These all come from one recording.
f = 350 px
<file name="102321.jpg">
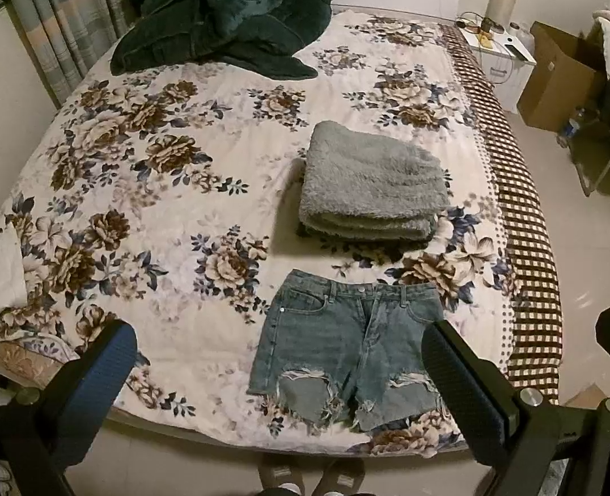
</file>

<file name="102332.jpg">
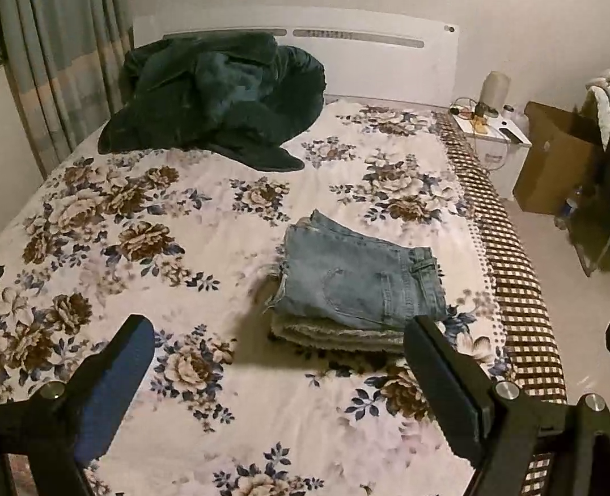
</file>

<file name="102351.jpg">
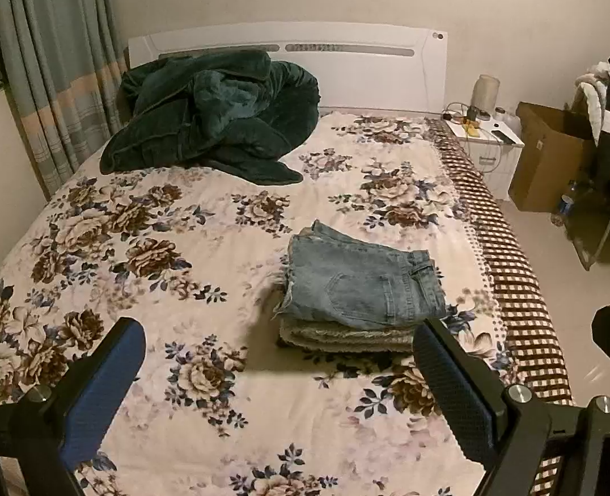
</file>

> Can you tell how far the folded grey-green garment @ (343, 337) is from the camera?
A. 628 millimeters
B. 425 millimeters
A. 628 millimeters
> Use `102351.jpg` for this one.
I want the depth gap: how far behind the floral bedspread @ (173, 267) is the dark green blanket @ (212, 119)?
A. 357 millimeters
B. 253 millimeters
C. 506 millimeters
B. 253 millimeters
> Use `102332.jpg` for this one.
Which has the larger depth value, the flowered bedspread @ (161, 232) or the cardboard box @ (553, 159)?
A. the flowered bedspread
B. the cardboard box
B. the cardboard box
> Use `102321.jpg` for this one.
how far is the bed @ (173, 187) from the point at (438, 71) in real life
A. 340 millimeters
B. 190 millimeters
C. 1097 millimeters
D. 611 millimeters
C. 1097 millimeters
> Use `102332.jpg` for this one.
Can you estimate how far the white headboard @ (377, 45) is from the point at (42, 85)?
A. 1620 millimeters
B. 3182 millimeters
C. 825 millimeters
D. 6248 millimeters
A. 1620 millimeters
